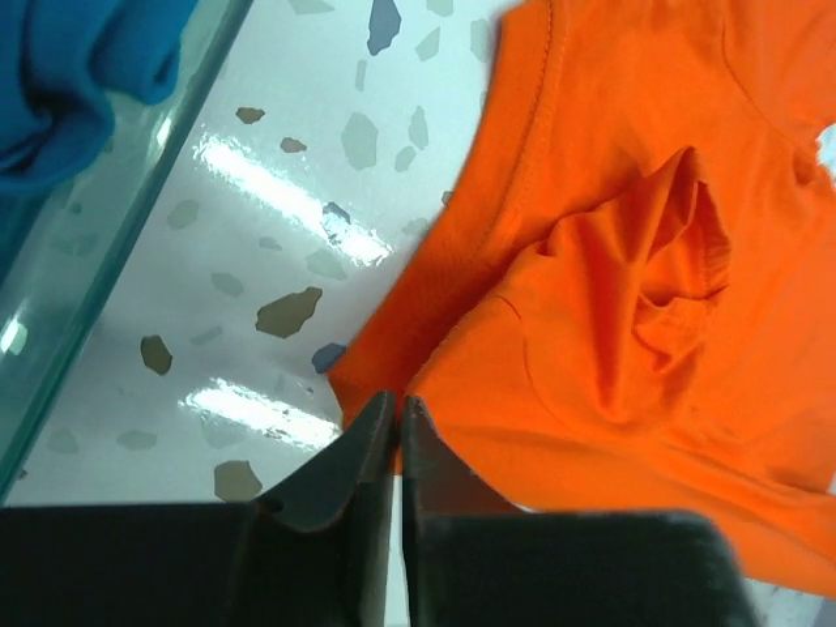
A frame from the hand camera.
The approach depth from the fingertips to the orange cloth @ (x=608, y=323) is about 0.08 meters.
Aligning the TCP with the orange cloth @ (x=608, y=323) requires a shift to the right.
